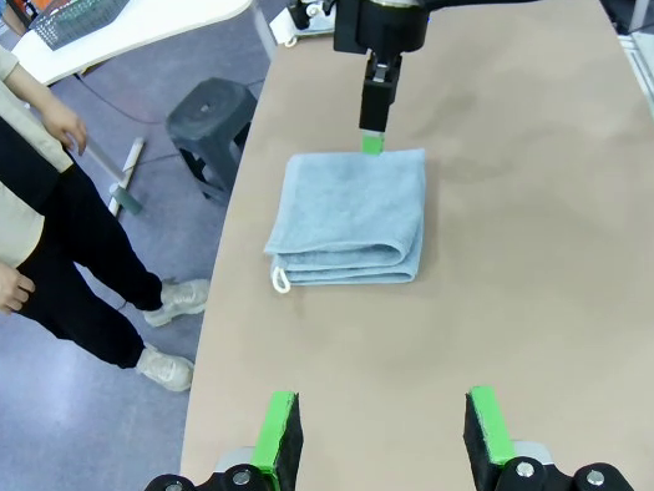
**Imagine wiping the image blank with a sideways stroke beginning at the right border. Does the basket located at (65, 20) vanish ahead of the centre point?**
no

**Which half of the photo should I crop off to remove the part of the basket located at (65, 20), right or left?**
left

